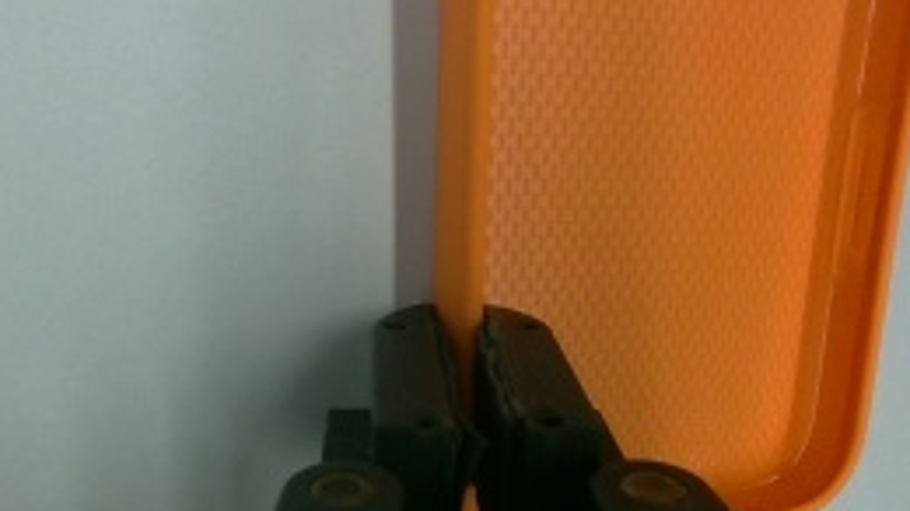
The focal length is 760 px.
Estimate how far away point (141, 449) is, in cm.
9.7
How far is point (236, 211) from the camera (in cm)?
9.5
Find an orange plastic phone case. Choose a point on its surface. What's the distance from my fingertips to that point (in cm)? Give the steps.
Where the fingertips would meet: at (451, 368), depth ≈ 11.2 cm
Orange plastic phone case: at (684, 47), depth ≈ 9.5 cm
Forward = object depth - fingertip depth = 9.5 - 11.2 = -1.7 cm
Right of the fingertips ≈ 2.8 cm
Down from the fingertips ≈ -4.1 cm
Total distance = sqrt(forward^2 + right^2 + down^2) = sqrt((-1.7)^2 + 2.8^2 + (-4.1)^2) = 5.2 cm
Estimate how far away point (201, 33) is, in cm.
9.0
